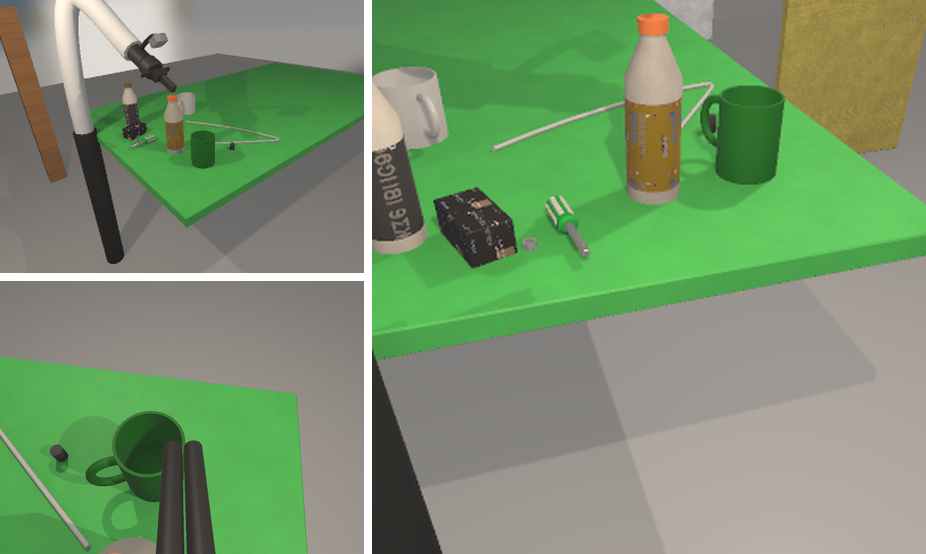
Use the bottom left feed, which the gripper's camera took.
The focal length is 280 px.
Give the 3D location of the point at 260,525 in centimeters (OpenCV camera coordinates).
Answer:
(9.1, 12.5, 32.3)

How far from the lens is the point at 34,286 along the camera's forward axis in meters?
1.666

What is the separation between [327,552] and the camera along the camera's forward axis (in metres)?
0.945

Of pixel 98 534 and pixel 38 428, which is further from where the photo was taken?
pixel 38 428

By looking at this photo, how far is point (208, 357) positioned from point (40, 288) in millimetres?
1113

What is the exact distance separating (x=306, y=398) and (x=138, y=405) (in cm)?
107.1

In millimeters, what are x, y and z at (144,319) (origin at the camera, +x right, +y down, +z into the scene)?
(-207, -538, 1529)

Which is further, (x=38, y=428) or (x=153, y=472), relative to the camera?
(x=38, y=428)

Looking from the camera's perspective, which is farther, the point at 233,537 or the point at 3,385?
the point at 3,385

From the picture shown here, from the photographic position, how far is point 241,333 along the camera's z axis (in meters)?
1.481

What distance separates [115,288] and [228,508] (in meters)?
1.663

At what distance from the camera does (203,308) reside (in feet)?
5.181

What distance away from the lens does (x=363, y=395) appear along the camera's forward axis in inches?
50.38

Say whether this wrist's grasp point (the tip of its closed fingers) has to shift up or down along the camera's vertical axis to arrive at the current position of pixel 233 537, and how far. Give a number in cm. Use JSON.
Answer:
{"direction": "down", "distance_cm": 11.7}

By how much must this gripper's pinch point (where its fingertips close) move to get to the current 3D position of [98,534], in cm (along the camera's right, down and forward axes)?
(-9.5, 11.3, 19.5)

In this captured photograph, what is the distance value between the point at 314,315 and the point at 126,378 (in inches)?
58.57

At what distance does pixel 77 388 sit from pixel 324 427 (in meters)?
1.090

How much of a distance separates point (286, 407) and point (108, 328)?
1.295 m

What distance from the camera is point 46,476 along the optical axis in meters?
0.351

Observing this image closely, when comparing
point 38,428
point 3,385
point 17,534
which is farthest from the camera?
point 3,385

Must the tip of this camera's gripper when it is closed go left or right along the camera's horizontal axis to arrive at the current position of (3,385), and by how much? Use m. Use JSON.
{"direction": "left", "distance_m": 0.271}

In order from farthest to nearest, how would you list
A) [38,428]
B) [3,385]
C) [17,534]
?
[3,385] > [38,428] > [17,534]

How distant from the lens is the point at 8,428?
1.265 ft

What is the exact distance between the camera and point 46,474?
0.352 meters

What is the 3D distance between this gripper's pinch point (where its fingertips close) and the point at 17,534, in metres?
0.292

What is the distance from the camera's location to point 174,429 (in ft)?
0.984

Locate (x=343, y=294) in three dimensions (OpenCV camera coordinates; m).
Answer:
(0.955, -0.726, 1.652)
